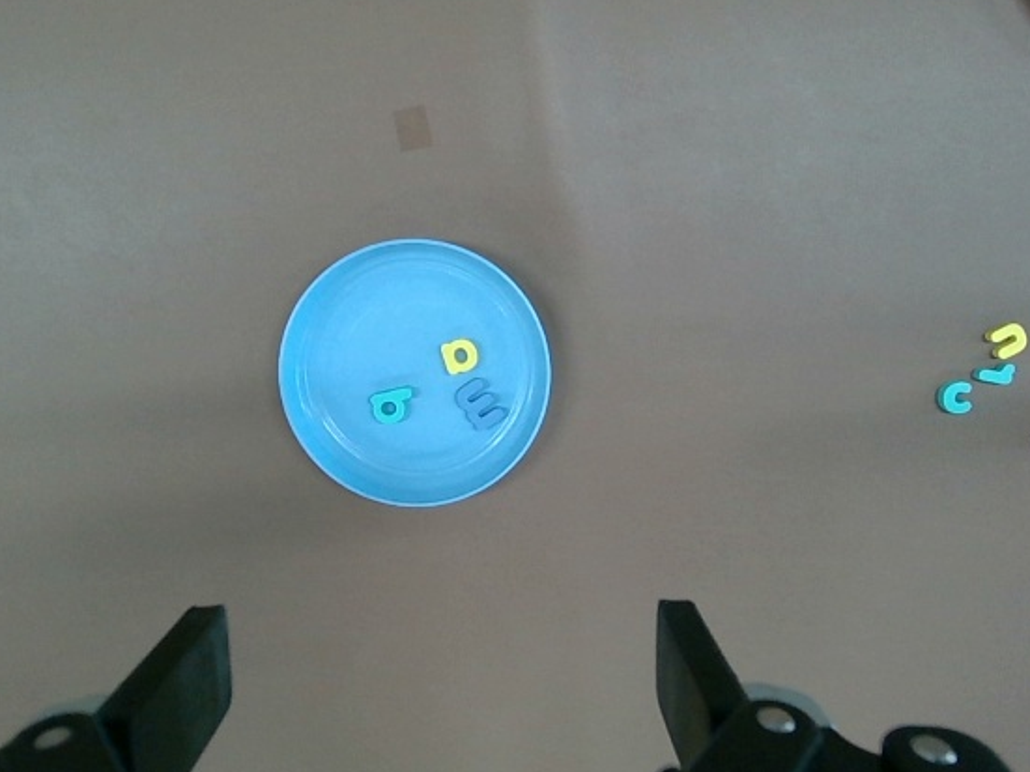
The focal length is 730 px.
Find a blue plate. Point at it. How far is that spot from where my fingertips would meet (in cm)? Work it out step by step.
Where the fingertips would meet: at (446, 616), depth ≈ 16.4 cm
Blue plate: at (414, 357), depth ≈ 54.5 cm
Forward = object depth − fingertip depth = 54.5 − 16.4 = 38.1 cm
Right of the fingertips ≈ -4.8 cm
Down from the fingertips ≈ -5.1 cm
Total distance = √(forward² + right² + down²) = √(38.1² + (-4.8)² + (-5.1)²) = 38.7 cm
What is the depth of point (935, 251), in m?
0.537
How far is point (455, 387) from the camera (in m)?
0.549
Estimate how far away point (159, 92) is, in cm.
52.3
